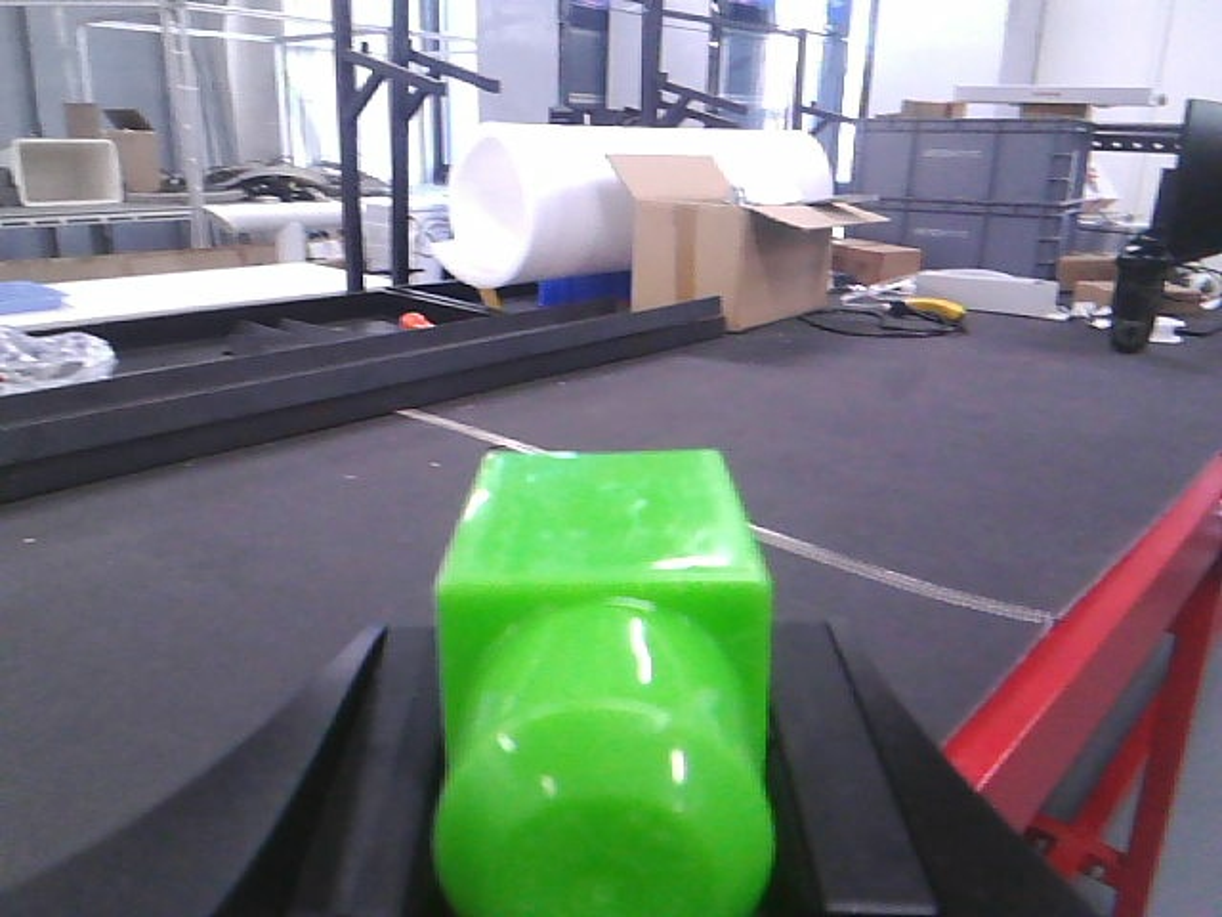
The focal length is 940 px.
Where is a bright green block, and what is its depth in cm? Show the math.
Position in the image: (604, 591)
Edge pixels: (443, 683), (766, 683)
Size in the image = 766 − 443 = 323 px
Physical size ≈ 3.0 cm
Distance = focal length × physical size / size in the image = 940 × 3.0 / 323 = 8.7 cm
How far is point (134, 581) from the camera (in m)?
0.775
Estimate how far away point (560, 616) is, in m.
0.084
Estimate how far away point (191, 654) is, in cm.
66.5
